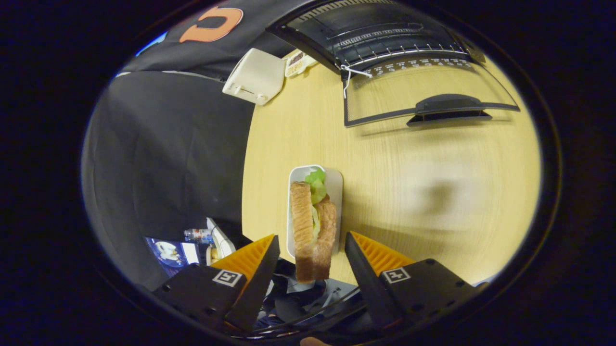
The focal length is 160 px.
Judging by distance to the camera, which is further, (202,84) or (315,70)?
(202,84)

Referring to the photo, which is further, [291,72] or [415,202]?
[291,72]

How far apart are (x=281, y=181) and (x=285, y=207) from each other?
0.200 feet

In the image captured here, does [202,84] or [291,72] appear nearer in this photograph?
[291,72]

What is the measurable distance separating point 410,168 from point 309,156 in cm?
16.9

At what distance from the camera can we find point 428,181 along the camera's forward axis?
0.145 m

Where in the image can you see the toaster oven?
[385,43]

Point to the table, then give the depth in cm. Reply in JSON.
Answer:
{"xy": [408, 182], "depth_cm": 16.2}

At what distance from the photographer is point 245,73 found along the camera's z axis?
286mm

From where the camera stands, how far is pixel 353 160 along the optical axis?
8.56 inches

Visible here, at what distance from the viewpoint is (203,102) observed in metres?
0.587

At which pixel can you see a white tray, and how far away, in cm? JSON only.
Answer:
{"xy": [332, 182], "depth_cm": 19.9}

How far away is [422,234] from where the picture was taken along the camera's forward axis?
0.134m

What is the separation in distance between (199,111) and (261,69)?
551 millimetres

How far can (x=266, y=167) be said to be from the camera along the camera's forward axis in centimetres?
36.2

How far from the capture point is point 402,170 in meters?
0.169

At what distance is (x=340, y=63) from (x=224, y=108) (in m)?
0.770

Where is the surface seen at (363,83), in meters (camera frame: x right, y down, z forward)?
(0.092, -0.187, 0.219)

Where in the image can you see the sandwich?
[312, 226]

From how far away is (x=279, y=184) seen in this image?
318 mm

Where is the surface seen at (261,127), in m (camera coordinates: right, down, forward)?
(-0.152, -0.161, 0.422)
